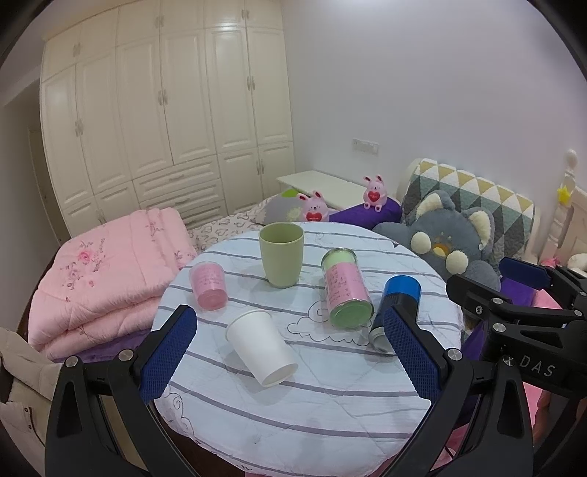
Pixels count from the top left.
### Not the length, the width: how wide is the green cup near (282, 275)? (in centimetres)
7.0 cm

### Of the two, the patterned cushion near (457, 184) and the small pink cup near (206, 275), which is closest to the camera?
the small pink cup

### Okay, the green cup near (282, 275) versus the white paper cup near (253, 335): which one's closer to the camera?
the white paper cup

### What's the camera depth reading for the blue-capped can? (in centimetres)
29.7 cm

